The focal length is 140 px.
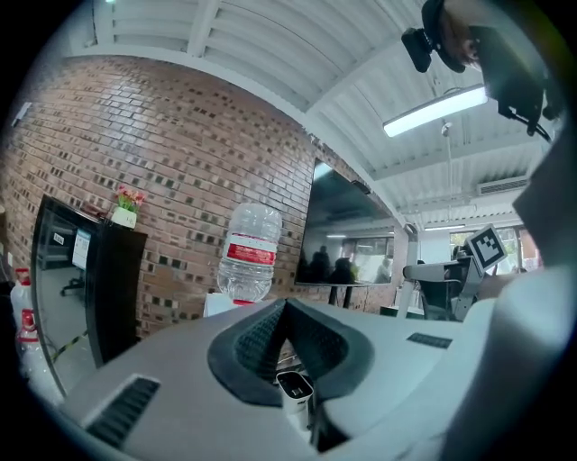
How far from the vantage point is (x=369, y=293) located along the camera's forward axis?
1.86 m

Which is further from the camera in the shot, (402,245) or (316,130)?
(402,245)

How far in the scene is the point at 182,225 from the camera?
683 mm

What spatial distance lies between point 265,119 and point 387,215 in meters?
1.58

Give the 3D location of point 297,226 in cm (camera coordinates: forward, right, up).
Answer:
(116.2, 6.7, 1.7)

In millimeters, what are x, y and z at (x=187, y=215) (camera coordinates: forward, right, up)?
(700, -615, 76)

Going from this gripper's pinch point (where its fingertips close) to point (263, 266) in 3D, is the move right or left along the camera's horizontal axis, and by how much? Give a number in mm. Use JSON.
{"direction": "left", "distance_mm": 121}

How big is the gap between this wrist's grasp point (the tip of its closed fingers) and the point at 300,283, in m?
0.58

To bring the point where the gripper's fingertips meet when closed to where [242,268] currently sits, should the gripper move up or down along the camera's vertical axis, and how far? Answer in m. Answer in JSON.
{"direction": "down", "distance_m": 0.111}

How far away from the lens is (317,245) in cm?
72.0

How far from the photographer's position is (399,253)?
306.0 centimetres

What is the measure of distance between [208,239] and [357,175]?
6.984 feet

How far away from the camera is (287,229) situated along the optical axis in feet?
3.60

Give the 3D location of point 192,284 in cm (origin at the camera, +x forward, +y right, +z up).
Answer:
(68.1, -58.3, -33.4)

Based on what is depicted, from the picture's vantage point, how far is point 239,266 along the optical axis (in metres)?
0.52

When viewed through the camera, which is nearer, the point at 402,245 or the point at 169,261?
the point at 169,261

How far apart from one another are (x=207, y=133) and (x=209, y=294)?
1059 millimetres

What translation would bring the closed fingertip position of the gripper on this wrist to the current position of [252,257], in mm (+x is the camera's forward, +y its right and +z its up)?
(427, -159, -64)

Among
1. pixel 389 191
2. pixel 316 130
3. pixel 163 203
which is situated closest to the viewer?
pixel 163 203

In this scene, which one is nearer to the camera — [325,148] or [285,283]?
[285,283]

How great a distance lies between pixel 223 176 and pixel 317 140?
1.21m

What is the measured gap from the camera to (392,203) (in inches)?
130.70

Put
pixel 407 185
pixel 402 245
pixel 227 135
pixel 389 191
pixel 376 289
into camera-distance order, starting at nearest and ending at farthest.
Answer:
pixel 227 135 < pixel 376 289 < pixel 407 185 < pixel 389 191 < pixel 402 245

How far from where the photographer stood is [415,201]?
2.91 m

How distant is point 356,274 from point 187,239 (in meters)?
1.14

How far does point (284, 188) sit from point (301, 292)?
90.5 cm

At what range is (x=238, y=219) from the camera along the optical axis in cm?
57.8
